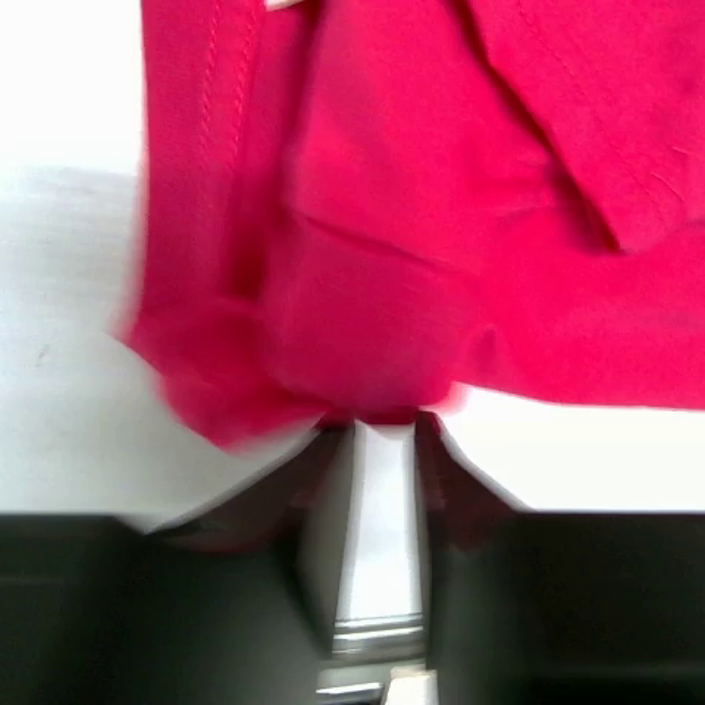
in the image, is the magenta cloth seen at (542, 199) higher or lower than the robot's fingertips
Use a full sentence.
The magenta cloth seen at (542, 199) is higher in the image.
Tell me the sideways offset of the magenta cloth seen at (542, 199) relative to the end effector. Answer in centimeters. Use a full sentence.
Relative to the jaws, the side-to-side position of the magenta cloth seen at (542, 199) is 4.4 centimeters to the right.
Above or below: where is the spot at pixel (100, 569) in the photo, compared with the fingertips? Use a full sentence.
In the photo, the spot at pixel (100, 569) is below the fingertips.
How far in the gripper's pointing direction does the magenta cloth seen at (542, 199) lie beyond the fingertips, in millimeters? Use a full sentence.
The approach-axis offset between the TCP and the magenta cloth seen at (542, 199) is 56 millimeters.
